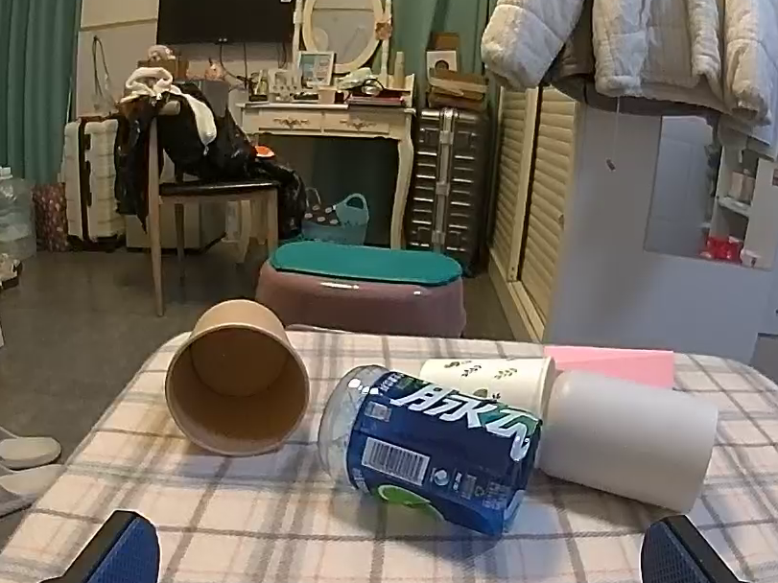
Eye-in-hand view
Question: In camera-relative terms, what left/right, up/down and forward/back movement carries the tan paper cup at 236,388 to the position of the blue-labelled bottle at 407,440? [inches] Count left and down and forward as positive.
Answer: -4.4, +0.8, -3.4

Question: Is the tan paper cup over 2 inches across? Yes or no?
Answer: Yes.

